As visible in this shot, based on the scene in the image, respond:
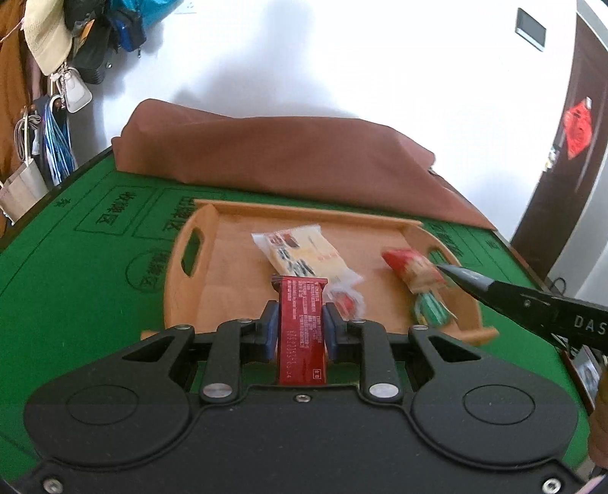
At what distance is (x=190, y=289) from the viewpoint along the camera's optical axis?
0.892 ft

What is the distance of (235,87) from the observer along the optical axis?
0.857m

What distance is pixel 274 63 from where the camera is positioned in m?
0.818

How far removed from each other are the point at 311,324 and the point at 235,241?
25.1 cm

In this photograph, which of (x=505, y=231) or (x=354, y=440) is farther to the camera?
(x=505, y=231)

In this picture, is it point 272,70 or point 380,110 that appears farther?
point 380,110

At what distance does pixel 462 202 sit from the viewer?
574 mm

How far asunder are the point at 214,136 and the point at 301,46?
0.562 meters

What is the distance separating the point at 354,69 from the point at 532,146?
0.964m

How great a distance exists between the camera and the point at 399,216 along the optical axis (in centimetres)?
54.4

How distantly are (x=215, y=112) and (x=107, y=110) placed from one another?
0.459 metres

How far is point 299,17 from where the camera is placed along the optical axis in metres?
0.724

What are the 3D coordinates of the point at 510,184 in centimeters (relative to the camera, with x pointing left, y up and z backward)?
(-102.9, 27.4, -110.5)

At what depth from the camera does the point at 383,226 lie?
0.466 metres

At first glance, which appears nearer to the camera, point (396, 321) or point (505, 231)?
point (396, 321)

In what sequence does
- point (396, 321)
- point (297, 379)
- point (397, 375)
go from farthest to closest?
point (396, 321)
point (297, 379)
point (397, 375)

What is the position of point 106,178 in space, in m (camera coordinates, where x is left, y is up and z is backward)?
(0.412, 0.129, -0.484)

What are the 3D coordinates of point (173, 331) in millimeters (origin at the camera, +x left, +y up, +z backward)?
(46, -33, -90)

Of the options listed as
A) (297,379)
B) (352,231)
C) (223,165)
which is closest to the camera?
(297,379)

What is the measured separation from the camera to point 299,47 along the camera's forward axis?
0.789 m

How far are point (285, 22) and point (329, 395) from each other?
39.82 inches

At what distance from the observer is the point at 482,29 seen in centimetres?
70.9

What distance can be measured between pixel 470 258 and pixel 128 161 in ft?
2.294
